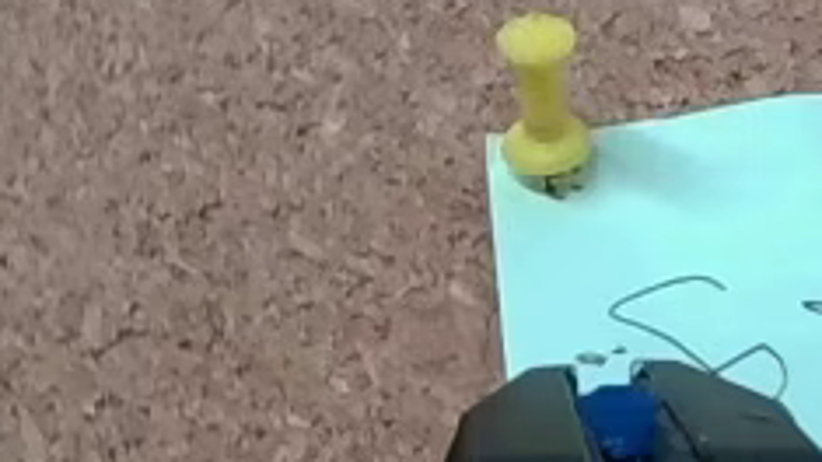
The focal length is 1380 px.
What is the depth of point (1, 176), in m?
0.134
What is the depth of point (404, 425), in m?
0.111
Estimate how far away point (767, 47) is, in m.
0.132
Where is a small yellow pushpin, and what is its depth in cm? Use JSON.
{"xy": [550, 148], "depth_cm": 12.1}
